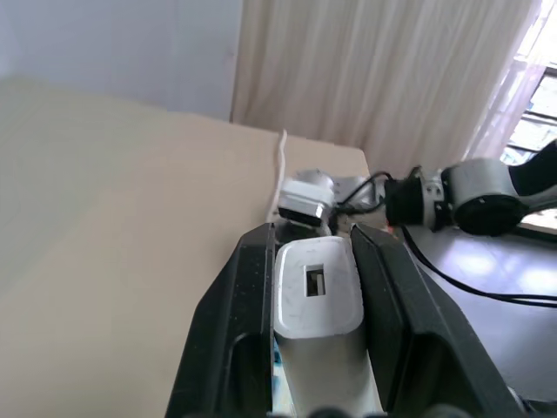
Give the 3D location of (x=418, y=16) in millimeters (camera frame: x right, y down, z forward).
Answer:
(483, -673, 1176)

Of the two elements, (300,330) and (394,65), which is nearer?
(300,330)

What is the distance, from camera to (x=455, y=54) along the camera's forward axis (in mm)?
1273

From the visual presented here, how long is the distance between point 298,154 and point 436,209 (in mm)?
369

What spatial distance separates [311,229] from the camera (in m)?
0.347

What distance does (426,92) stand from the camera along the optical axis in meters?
1.327

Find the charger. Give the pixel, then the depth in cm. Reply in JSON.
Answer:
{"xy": [314, 292], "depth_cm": 8.0}

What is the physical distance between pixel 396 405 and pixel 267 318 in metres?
0.031

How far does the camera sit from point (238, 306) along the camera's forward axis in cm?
6.3

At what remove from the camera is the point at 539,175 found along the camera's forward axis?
322 mm

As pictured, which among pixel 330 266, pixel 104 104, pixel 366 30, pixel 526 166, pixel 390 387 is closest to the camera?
pixel 390 387

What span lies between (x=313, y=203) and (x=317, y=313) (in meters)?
0.243

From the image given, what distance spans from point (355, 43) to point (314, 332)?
135.5 cm

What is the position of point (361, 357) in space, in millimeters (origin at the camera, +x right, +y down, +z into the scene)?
(19, 34, 78)

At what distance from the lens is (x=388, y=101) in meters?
1.341

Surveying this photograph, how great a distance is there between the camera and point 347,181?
1.348ft

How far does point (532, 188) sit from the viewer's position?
32.7 centimetres

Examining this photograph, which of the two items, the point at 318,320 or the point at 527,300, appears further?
the point at 527,300
